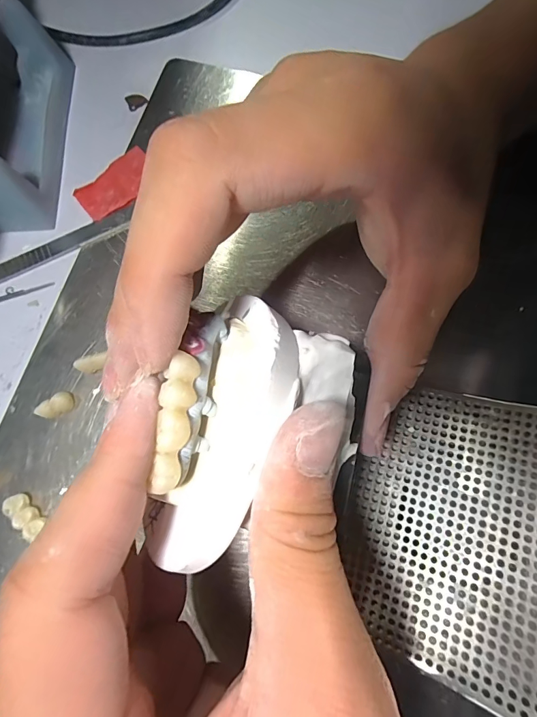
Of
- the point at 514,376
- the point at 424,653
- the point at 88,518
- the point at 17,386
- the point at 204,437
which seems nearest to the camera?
the point at 88,518

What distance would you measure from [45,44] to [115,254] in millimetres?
120

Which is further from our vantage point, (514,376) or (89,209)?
(514,376)

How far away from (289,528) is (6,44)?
26.6 cm

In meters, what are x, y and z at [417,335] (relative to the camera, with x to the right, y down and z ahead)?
(0.045, -0.007, 0.116)

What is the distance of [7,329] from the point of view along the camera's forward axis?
0.191 meters

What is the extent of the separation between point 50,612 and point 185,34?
281 mm

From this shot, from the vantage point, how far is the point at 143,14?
0.266 metres

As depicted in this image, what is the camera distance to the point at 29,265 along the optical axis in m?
0.195

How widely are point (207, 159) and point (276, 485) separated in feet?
0.227

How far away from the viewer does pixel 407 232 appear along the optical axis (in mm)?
108

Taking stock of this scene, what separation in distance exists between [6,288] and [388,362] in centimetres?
18.7

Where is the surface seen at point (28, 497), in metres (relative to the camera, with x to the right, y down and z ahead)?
(-0.101, 0.058, 0.174)

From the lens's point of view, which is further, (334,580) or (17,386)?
(17,386)

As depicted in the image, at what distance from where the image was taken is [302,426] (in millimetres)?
89

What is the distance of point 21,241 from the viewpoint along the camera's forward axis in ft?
0.652

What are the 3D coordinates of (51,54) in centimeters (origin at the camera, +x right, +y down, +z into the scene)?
(-11.7, -16.5, 20.0)

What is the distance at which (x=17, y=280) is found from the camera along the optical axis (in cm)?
19.4

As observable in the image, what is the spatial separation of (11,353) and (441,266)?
19.2 centimetres

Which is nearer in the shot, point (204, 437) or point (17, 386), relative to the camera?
point (204, 437)

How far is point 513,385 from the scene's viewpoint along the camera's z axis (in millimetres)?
325

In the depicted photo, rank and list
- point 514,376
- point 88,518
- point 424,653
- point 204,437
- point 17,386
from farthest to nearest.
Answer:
1. point 514,376
2. point 17,386
3. point 424,653
4. point 204,437
5. point 88,518

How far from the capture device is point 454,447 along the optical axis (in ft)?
0.512
